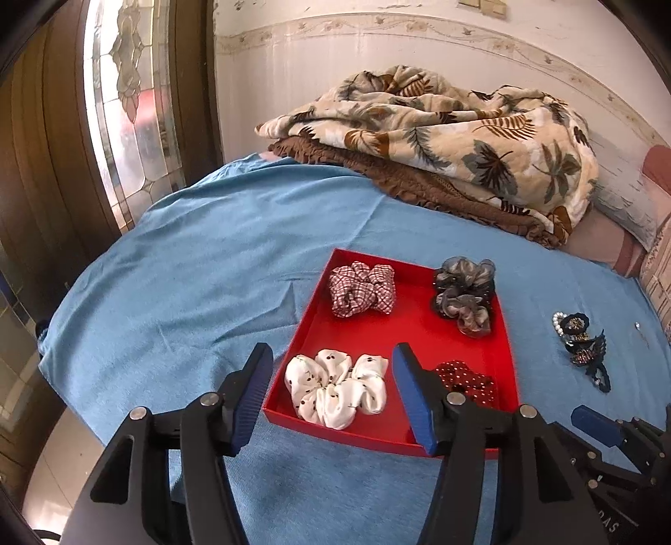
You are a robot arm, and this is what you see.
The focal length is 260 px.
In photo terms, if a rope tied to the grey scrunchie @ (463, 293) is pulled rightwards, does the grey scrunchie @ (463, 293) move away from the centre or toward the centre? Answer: away from the centre
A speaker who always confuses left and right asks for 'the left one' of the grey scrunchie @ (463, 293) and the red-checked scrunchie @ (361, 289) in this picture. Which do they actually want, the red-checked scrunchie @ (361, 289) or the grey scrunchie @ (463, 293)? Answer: the grey scrunchie
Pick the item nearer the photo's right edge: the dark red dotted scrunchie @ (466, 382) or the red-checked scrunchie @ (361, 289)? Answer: the dark red dotted scrunchie
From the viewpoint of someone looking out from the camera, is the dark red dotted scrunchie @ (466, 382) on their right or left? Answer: right
